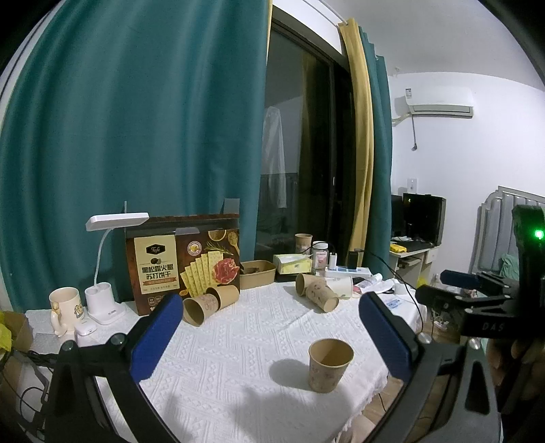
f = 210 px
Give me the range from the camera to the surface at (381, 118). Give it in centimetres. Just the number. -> 111.6
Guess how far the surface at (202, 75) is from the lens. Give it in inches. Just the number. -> 21.8
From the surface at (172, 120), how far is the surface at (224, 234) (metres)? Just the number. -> 0.395
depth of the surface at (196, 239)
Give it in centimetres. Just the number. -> 54.7
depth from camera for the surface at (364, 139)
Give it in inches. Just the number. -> 43.3
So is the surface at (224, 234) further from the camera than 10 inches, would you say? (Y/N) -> Y.
